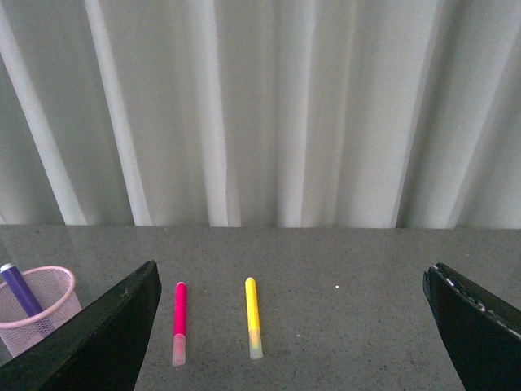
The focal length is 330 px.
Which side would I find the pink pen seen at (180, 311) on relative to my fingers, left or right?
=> To grasp the pink pen seen at (180, 311), the jaws have to slide left.
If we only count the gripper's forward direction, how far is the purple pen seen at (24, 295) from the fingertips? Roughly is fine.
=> Along the gripper's pointing direction, the purple pen seen at (24, 295) lies ahead of the fingertips by 19cm.
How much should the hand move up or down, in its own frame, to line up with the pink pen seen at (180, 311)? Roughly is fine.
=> The up/down move of the end effector in its own frame that lines it up with the pink pen seen at (180, 311) is 29cm down.
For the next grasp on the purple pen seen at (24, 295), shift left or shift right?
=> To bring the tool in line with the purple pen seen at (24, 295), nudge it left.
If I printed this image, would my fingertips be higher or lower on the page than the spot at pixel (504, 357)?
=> In the image, the fingertips appear higher than the spot at pixel (504, 357).
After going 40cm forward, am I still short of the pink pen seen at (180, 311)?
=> no
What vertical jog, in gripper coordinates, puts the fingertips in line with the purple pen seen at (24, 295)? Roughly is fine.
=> For the arm to point straight at the purple pen seen at (24, 295), its up/down shift in the gripper's own frame is 21cm down.
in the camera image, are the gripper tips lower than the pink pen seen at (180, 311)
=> No.
